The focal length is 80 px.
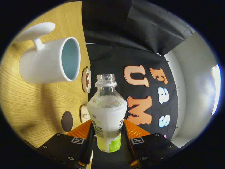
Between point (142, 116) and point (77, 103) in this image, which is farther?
point (142, 116)

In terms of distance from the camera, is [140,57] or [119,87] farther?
[140,57]

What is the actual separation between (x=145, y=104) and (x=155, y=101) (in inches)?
6.10

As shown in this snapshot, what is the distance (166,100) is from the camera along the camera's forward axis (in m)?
0.816

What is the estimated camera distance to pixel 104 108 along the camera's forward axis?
0.083 metres

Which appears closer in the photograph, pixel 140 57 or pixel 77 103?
pixel 77 103

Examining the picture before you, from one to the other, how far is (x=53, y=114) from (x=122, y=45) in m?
1.069

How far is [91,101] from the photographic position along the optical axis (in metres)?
0.095

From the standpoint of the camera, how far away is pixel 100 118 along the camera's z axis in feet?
0.274

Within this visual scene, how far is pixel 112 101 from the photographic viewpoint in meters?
0.090

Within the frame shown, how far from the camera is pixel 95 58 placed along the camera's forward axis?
0.856 m

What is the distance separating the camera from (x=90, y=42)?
0.817m

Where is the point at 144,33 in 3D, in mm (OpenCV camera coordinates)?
(399, -714, 681)

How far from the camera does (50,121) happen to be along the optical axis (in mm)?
124

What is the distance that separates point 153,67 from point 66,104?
1.097m

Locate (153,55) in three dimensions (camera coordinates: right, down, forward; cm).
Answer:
(69.2, -55.2, 106.5)

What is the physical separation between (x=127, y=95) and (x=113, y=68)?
347 millimetres

